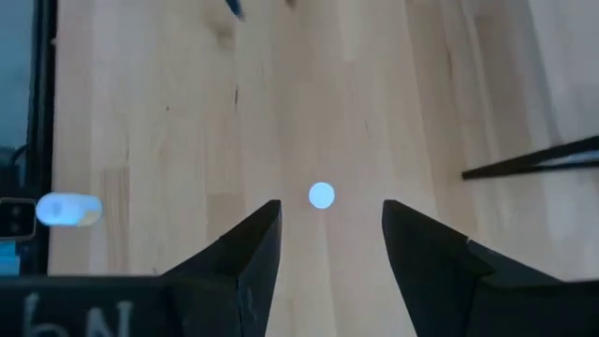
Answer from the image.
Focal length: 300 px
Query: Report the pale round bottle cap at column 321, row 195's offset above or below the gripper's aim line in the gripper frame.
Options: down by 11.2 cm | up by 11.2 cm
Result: down by 11.2 cm
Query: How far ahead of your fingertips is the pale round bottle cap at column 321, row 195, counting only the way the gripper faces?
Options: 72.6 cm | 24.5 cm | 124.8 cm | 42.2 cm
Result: 24.5 cm
